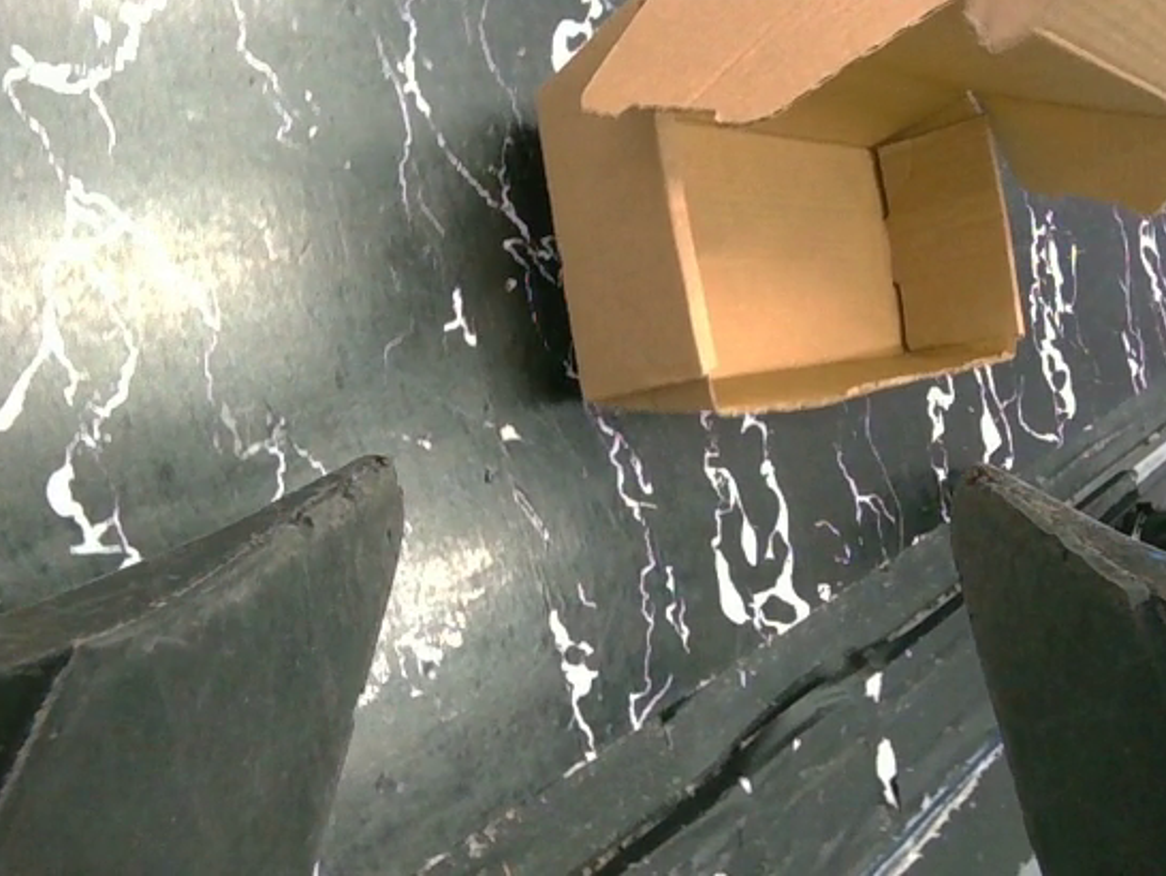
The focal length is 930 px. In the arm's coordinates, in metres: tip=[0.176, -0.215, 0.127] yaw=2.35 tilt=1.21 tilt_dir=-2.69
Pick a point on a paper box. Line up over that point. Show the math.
Paper box: at (801, 300)
Where the gripper would land: (379, 512)
Offset right in the image ~ 0.144 m
Offset up in the image ~ 0.082 m
Image right, in the arm's axes = (cos(yaw), sin(yaw)) = (cos(2.35), sin(2.35)) = (-0.703, 0.711)
Image up, in the arm's axes = (-sin(yaw), cos(yaw)) = (-0.711, -0.703)
Move = offset right * image right + offset up * image up = 0.144 * (-0.703, 0.711) + 0.082 * (-0.711, -0.703) = (-0.160, 0.045) m
New position = tip + move = (0.176, -0.215) + (-0.160, 0.045) = (0.016, -0.170) m
Distance to move = sqrt((-0.160)**2 + 0.045**2) = 0.166 m
Lined up before the move (within 0.02 m)? 0.166 >= 0.02, so no
